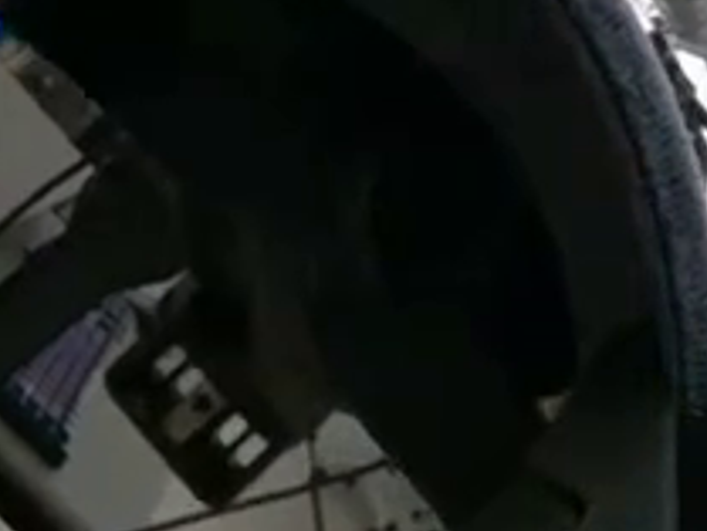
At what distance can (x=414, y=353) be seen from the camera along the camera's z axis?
141mm

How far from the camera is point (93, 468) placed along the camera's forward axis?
120.3 centimetres

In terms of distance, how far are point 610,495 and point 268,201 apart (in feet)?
0.26

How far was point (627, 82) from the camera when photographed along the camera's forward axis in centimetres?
8.7

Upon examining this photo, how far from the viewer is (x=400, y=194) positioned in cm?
13.3

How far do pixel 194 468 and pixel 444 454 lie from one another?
230 mm

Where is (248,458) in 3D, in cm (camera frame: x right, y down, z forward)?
(-3.0, 5.9, 35.9)

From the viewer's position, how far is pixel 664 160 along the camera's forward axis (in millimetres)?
88

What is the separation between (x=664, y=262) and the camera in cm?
9.0

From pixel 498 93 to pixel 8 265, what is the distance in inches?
45.68

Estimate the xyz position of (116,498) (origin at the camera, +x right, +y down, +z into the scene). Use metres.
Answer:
(-0.230, 0.234, 1.203)

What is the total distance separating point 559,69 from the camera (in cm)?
9.6

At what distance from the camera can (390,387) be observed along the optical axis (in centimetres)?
14.4

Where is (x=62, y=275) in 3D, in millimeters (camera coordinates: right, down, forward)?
(-164, 4, 687)

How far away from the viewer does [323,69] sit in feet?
0.42
